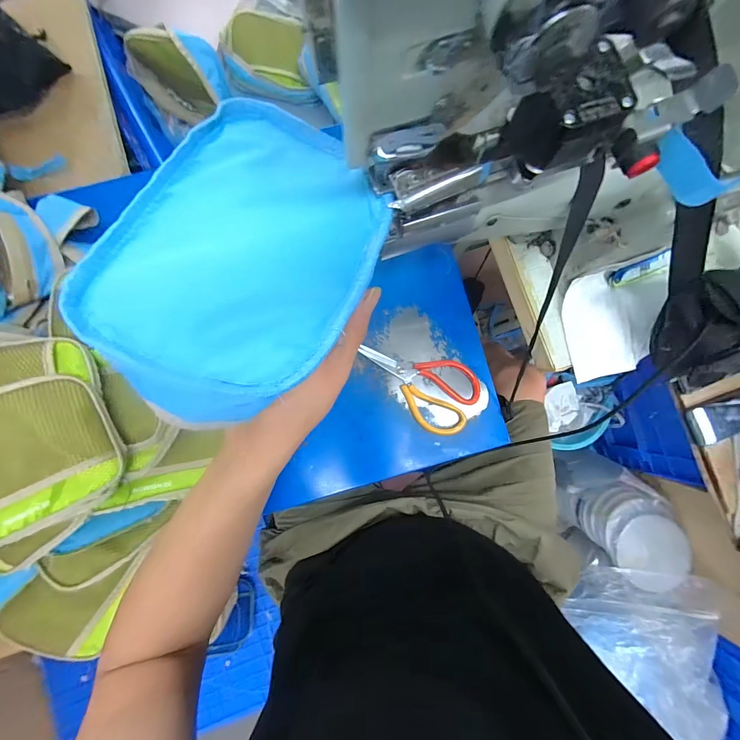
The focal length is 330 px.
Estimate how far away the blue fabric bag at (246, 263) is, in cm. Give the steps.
Opposite edges: (342, 144), (134, 390)
Actual size ~ 21.5 cm
Size in pixels = sqrt((342 - 134)**2 + (390 - 144)**2) = 322 px
Distance from the camera = focal length * actual size / size in pixels = 330 * 21.5 / 322 = 22.0 cm
